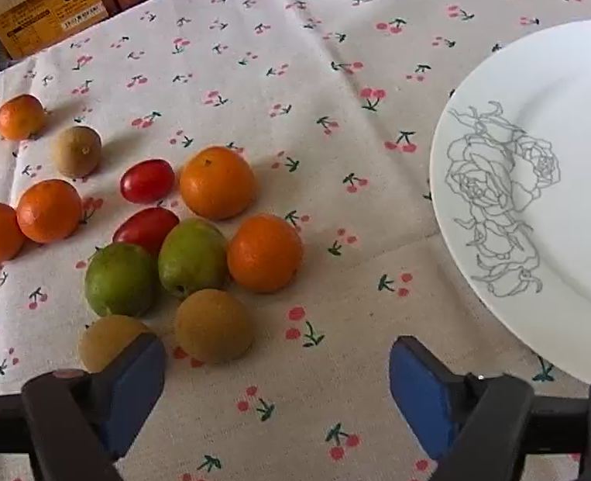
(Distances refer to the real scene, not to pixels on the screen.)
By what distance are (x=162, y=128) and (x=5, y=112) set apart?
0.106m

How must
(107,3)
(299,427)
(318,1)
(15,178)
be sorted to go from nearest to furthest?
(299,427)
(15,178)
(318,1)
(107,3)

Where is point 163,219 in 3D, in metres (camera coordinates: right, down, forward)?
(-0.056, -0.009, 0.242)

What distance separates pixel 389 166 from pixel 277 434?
12.5 centimetres

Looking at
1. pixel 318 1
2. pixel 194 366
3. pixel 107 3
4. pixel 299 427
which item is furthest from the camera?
pixel 107 3

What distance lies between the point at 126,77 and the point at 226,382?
0.750 ft

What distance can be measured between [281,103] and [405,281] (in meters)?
0.128

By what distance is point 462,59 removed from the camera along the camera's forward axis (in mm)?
285

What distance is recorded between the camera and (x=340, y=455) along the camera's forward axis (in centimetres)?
17.9

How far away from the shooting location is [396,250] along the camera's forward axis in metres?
0.222

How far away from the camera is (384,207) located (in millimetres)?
237

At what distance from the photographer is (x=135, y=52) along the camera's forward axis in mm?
369

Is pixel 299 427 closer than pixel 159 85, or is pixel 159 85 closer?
pixel 299 427

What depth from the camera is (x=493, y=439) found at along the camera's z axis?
0.073 meters

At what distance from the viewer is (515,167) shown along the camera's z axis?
0.745 feet

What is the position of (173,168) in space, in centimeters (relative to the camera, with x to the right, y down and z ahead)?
(-5.8, -3.4, 26.8)

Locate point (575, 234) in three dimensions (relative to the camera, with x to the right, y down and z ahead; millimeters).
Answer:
(106, -1, 202)

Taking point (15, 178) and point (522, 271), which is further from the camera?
point (15, 178)

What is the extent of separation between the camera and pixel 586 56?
0.249 meters

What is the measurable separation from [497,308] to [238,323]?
0.088m

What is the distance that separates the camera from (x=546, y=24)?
28.7cm

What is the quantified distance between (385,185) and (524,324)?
0.303 ft

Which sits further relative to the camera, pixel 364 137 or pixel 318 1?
pixel 318 1
